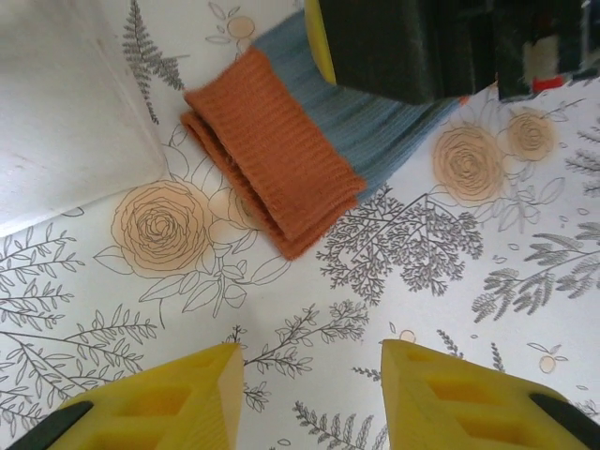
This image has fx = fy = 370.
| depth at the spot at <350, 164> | 158 mm |
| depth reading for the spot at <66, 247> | 143 mm |
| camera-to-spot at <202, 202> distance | 155 mm |
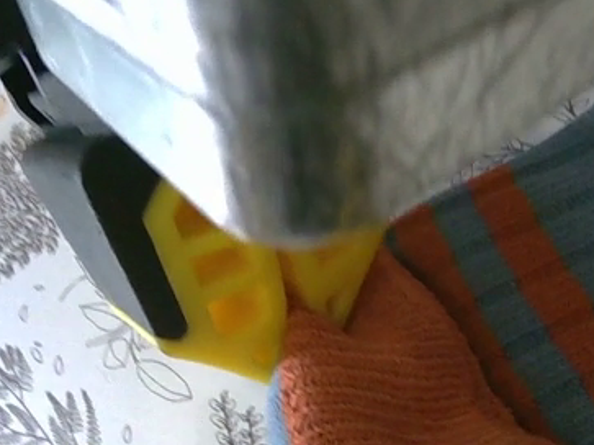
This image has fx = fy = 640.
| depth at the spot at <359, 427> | 107 mm |
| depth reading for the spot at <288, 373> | 114 mm |
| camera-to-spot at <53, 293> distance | 202 mm |
